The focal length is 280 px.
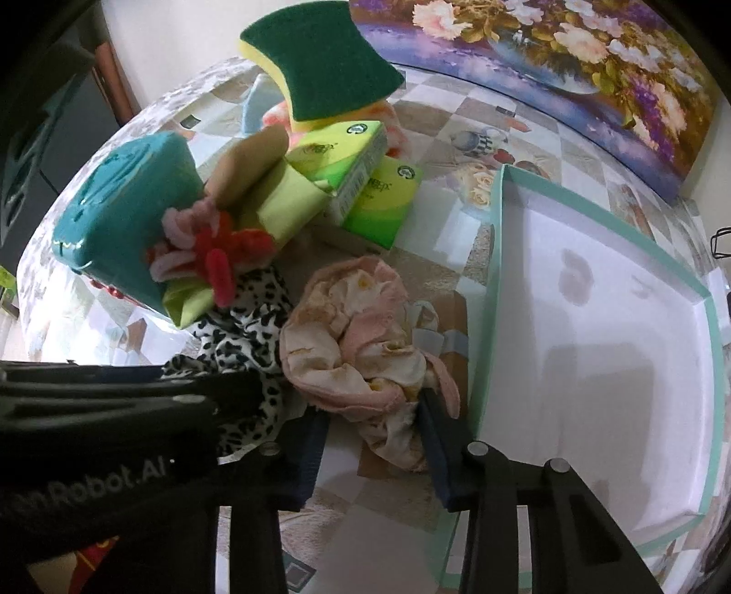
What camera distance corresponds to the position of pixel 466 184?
0.179m

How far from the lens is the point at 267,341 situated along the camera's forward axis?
104 mm

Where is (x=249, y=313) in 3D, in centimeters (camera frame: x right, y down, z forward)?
(-5.4, -0.4, 11.7)

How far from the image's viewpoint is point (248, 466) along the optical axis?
6.5cm

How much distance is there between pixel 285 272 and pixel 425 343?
3.22 inches

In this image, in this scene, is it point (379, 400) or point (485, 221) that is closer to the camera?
point (379, 400)

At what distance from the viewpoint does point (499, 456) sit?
69 millimetres

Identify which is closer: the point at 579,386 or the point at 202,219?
the point at 202,219

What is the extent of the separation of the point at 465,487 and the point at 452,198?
172mm

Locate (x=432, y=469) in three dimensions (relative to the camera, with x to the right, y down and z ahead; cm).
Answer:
(2.0, 4.7, 8.0)

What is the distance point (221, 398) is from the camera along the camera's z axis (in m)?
0.079

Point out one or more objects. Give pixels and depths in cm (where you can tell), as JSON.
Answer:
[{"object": "scouring sponge", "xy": [315, 73]}, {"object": "shallow white tray", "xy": [594, 329], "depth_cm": 13.4}, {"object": "crumpled pink cloth", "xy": [361, 338], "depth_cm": 10.9}]

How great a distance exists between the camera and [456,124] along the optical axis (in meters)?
0.213

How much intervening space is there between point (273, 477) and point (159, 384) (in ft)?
0.144

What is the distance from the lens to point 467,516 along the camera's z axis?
0.335 ft

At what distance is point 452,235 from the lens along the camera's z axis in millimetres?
161

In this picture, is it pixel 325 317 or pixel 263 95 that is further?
pixel 263 95

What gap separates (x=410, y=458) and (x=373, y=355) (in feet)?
0.146
